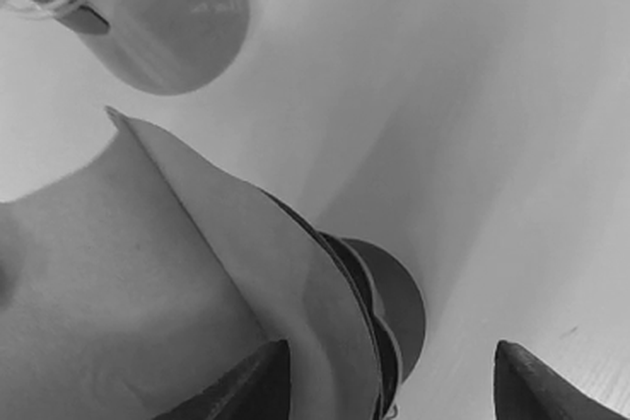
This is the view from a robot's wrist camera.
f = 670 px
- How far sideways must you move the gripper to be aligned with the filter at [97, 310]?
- Should be 6.3 cm left.
